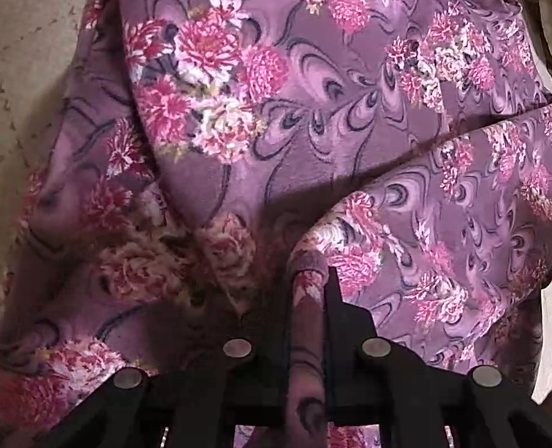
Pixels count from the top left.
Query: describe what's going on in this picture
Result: a black gripper with round silvery discs on it is at the bottom of the view, with a fold of printed fabric between its two sides. the cloth fills most of the frame and is draped in loose folds. a bit of pale surface shows at the upper left.
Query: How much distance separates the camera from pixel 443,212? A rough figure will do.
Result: 7 in.
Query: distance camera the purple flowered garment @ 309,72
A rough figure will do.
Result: 5 in.
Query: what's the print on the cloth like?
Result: it has clusters of pink and cream flowers over dark swirly, teardrop-like shapes on a purple background.
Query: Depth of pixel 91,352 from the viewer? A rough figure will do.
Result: 4 in.
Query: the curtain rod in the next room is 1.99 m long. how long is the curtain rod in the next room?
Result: 1.99 m
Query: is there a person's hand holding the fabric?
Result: no, there's no hand in view, just a black gripper at the fabric.
